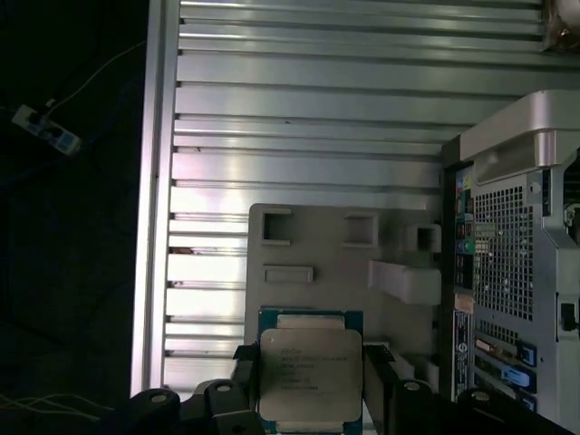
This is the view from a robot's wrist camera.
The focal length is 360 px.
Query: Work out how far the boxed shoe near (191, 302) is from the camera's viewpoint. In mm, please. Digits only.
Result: not in this picture
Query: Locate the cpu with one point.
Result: (310, 379)
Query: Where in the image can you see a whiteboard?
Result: not visible
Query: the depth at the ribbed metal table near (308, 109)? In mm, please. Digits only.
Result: 432
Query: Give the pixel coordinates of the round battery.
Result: round battery not found
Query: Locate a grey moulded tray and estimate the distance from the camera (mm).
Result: (335, 263), 416 mm
